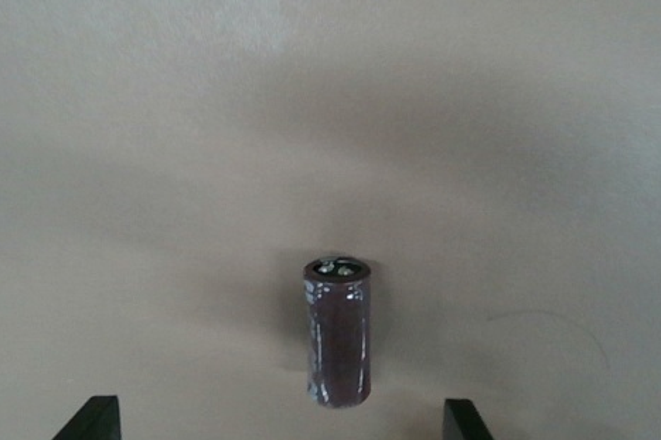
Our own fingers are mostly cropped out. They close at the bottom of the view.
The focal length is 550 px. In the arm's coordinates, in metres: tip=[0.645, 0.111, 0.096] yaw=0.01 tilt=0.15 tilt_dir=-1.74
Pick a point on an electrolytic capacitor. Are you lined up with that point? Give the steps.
Electrolytic capacitor: at (337, 282)
Going straight down, the gripper lands at: (299, 301)
Gap right in the picture ≈ 0.017 m
Gap up in the picture ≈ 0.020 m
Picture right, in the arm's axes = (cos(yaw), sin(yaw)) = (cos(0.01), sin(0.01)) = (1.000, 0.010)
Picture up, in the arm's axes = (-sin(yaw), cos(yaw)) = (-0.010, 1.000)
Move = gap right · picture right + gap up · picture up = 0.017 · (1.000, 0.010) + 0.020 · (-0.010, 1.000) = (0.017, 0.020) m
New position = tip + move = (0.645, 0.111) + (0.017, 0.020) = (0.662, 0.131) m
Length of the move = √(0.017² + 0.020²) = 0.026 m
Lined up (within 0.02 m)? 0.026 ≥ 0.02, so no
